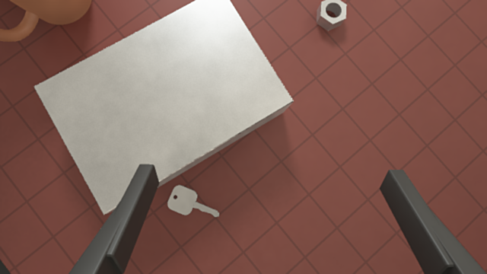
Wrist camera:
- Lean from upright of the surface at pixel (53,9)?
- 5°
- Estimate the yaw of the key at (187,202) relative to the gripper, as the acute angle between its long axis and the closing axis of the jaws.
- 22°
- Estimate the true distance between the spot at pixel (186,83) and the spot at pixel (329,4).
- 17 centimeters
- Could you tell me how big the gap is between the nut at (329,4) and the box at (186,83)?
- 8 centimeters
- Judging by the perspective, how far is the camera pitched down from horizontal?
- 84°
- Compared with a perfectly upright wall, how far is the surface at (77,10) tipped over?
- 8°
